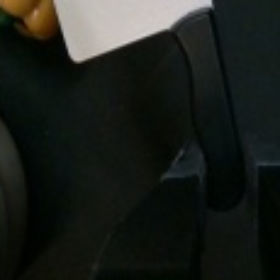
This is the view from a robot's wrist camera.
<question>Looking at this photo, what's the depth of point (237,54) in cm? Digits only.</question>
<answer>21</answer>
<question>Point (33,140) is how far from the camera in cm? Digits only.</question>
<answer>23</answer>
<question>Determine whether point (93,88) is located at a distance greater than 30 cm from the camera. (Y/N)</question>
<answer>N</answer>
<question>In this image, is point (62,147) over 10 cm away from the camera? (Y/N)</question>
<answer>Y</answer>
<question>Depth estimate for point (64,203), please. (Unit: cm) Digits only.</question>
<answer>23</answer>
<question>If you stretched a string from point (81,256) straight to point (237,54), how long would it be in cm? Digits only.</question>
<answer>12</answer>
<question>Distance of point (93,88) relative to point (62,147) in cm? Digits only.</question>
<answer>3</answer>
